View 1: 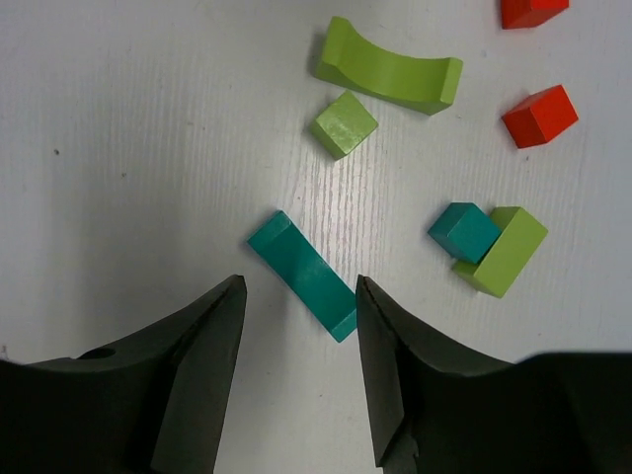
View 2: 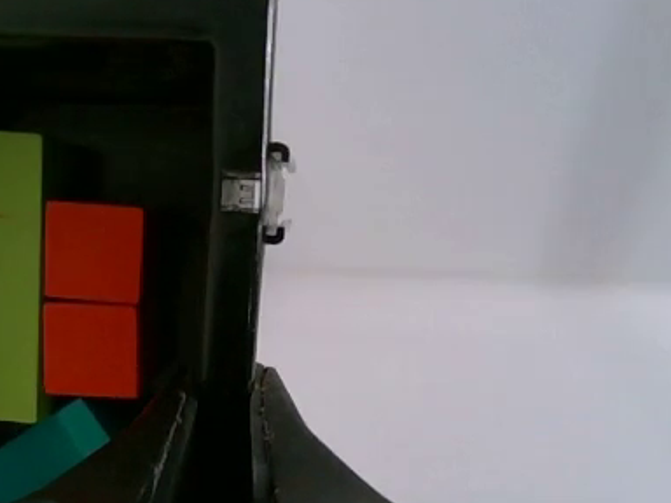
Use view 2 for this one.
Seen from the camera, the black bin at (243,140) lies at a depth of 11.7 centimeters.
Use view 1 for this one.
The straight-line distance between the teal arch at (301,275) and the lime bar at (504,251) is 11.7 centimeters.
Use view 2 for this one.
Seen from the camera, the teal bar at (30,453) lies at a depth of 16.7 centimeters.
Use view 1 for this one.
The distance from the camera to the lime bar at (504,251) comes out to 22.2 centimeters.
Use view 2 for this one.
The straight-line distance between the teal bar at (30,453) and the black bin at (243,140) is 10.8 centimeters.
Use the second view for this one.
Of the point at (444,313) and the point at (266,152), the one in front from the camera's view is the point at (266,152).
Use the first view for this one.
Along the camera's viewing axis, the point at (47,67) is 19.6 centimeters out.
